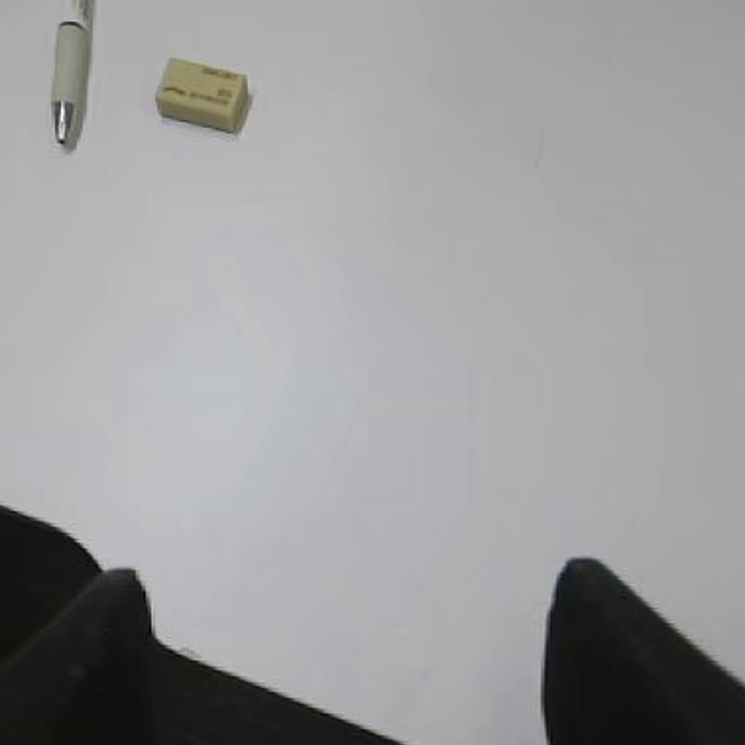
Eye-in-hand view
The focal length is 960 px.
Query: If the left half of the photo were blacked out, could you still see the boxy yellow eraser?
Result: no
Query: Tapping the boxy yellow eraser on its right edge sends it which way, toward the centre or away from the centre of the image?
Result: away from the centre
